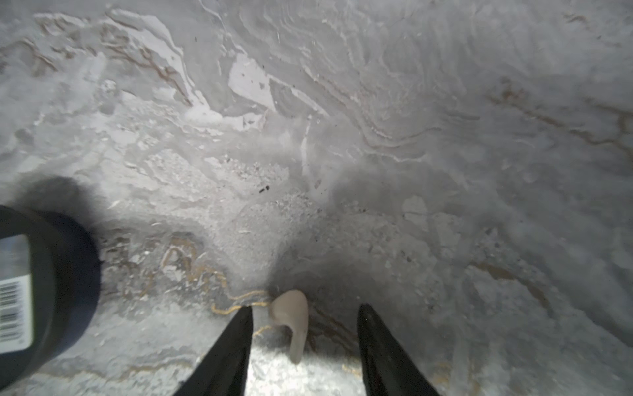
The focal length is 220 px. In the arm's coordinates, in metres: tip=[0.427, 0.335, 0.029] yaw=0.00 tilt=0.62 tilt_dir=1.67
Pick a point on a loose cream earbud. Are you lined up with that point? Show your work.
Loose cream earbud: at (288, 308)
Going straight down, the gripper lands at: (310, 309)
Error right in the picture ≈ -0.010 m
Error up in the picture ≈ 0.002 m
Picture right, in the arm's axes = (cos(yaw), sin(yaw)) = (cos(0.00), sin(0.00)) = (1.000, 0.000)
Picture up, in the arm's axes = (-sin(yaw), cos(yaw)) = (0.000, 1.000)
Move = error right · picture right + error up · picture up = -0.010 · (1.000, 0.000) + 0.002 · (0.000, 1.000) = (-0.010, 0.002) m
Target = tip + move = (0.427, 0.335) + (-0.010, 0.002) = (0.417, 0.337) m
Distance to move = √((-0.010)² + 0.002²) = 0.010 m
Lined up (within 0.02 m)? 0.010 < 0.02, so yes
